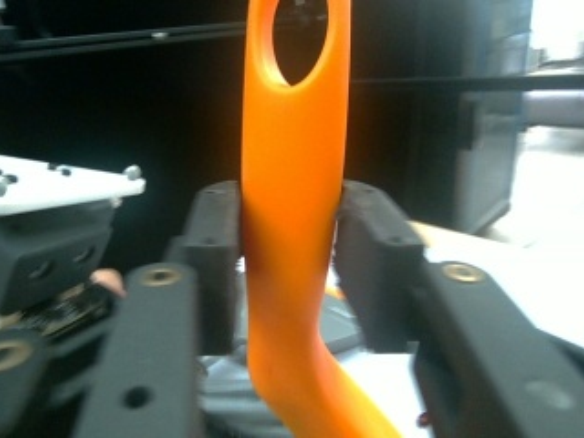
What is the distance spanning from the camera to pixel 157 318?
5.8cm

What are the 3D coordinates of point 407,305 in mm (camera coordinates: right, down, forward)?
(22, 17, 79)

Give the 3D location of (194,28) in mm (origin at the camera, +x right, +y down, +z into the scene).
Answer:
(-269, -525, 1069)

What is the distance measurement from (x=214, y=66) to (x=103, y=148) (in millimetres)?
411

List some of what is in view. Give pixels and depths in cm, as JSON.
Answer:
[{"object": "orange handle", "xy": [292, 137], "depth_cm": 9.0}]

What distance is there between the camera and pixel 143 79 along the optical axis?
991 mm

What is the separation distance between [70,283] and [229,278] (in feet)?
0.355

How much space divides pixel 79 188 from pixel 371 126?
1407mm

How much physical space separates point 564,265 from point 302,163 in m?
0.546

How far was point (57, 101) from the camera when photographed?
2.759 ft

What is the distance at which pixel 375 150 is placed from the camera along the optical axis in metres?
1.499

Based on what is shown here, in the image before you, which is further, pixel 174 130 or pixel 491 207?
pixel 491 207

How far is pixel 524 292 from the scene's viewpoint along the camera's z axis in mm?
459

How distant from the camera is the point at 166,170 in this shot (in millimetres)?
1052

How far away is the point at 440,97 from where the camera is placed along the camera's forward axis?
146.1 cm

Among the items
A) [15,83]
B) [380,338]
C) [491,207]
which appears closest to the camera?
[380,338]

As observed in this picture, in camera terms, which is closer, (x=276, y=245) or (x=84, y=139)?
(x=276, y=245)

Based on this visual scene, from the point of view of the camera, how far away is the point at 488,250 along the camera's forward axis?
1.844 ft
